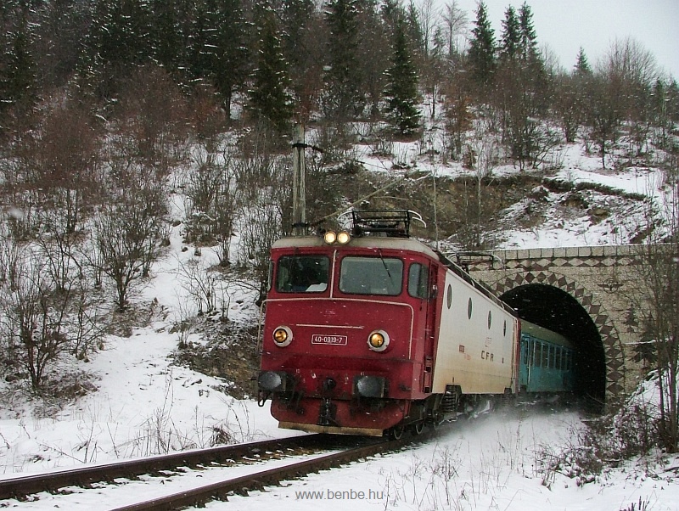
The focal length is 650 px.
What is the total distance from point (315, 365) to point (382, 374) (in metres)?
1.03

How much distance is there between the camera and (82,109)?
36469 millimetres

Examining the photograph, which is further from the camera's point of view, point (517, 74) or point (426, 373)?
point (517, 74)

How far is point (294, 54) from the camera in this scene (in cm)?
4791

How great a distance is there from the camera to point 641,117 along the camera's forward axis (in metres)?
45.1

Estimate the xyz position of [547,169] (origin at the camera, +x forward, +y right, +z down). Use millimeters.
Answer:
(34375, 11045, -4585)

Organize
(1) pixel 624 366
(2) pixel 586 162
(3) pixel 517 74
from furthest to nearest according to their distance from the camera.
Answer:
(3) pixel 517 74, (2) pixel 586 162, (1) pixel 624 366

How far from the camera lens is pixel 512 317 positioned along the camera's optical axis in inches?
672

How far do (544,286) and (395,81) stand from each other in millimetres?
22321

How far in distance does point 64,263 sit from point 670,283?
19.5m

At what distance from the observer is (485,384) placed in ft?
45.3

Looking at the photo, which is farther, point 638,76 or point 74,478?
point 638,76

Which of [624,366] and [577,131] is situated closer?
[624,366]

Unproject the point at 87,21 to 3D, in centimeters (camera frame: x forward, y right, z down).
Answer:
(5056, -1970, -1831)

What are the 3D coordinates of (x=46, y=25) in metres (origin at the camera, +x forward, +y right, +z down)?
(49.44, -22.45, -17.57)

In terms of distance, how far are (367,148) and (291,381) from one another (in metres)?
29.4

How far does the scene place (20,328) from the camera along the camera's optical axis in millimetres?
17188

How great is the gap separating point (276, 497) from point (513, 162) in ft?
107

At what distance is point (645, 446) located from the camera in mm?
9727

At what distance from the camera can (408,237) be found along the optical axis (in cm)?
1015

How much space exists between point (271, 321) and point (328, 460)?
8.79 ft

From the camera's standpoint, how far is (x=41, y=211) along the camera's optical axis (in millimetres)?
27531

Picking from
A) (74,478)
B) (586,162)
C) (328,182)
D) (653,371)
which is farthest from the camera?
(586,162)
